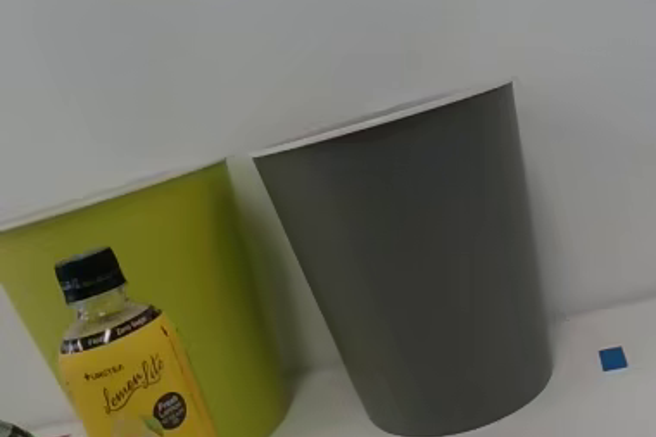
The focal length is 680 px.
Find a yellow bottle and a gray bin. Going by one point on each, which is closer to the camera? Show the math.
Yellow bottle: pixel (121, 370), depth ~ 34.5 cm
Gray bin: pixel (423, 259), depth ~ 44.6 cm
Compare the depths: 34.5 < 44.6
Closer: yellow bottle
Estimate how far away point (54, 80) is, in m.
0.617
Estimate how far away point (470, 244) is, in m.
0.451
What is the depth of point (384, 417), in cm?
51.2
